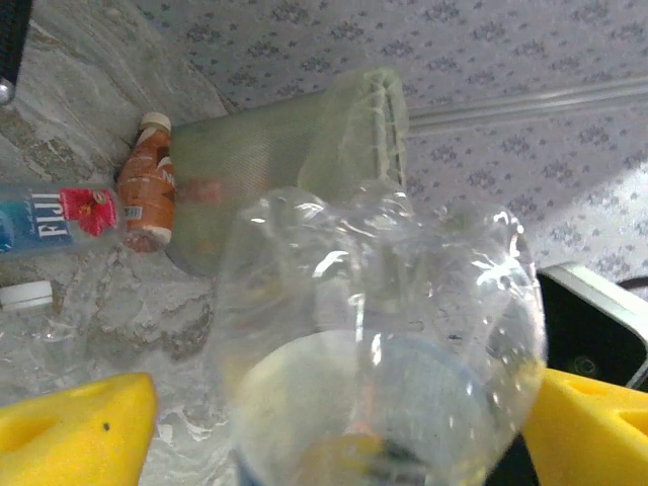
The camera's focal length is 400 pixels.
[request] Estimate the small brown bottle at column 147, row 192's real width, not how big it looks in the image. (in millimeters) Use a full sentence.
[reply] To fit around the small brown bottle at column 147, row 192, the fingers should spread 56 millimeters.
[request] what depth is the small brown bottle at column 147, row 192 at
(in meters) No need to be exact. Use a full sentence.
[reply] Looking through the camera, the small brown bottle at column 147, row 192 is about 0.40 meters away.
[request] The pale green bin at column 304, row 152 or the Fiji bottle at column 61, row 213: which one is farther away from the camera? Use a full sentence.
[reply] Of the pale green bin at column 304, row 152 and the Fiji bottle at column 61, row 213, the camera is farther from the pale green bin.
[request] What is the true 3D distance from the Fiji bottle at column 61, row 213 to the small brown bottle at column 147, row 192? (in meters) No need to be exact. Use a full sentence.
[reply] The Fiji bottle at column 61, row 213 and the small brown bottle at column 147, row 192 sit about 0.10 meters from each other.
